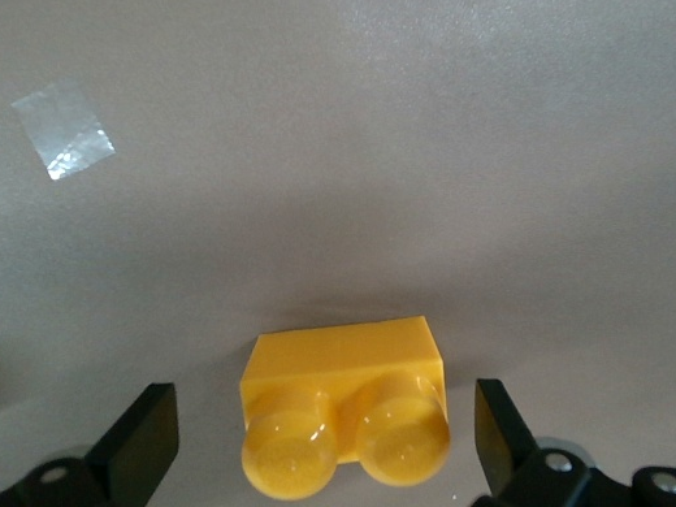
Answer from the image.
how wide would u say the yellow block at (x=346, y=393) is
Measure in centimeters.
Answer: about 6.0 cm
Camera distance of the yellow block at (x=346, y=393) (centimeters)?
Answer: about 15.4 cm
